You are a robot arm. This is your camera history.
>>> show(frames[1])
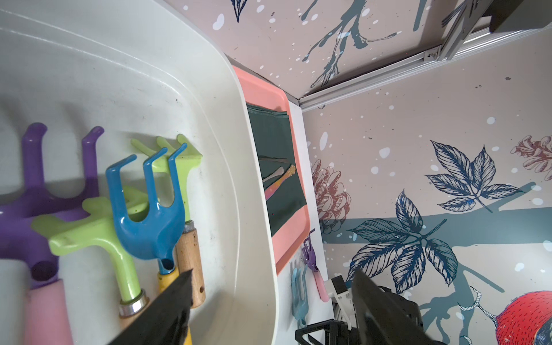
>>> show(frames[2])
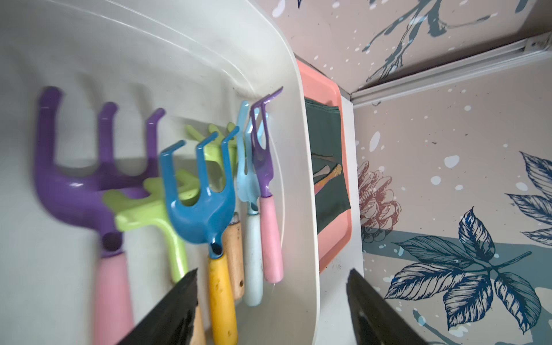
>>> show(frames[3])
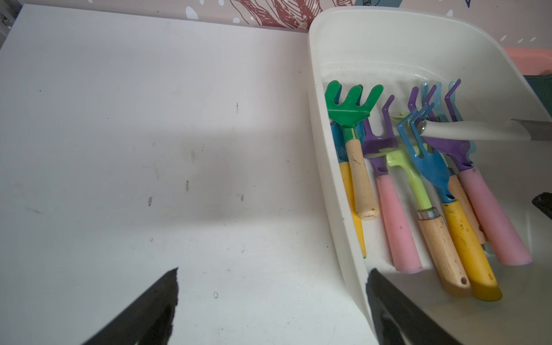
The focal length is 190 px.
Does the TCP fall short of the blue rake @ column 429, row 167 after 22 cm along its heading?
no
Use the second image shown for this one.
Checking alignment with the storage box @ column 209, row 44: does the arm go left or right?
left
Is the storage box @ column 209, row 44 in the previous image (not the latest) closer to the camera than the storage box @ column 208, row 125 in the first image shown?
yes
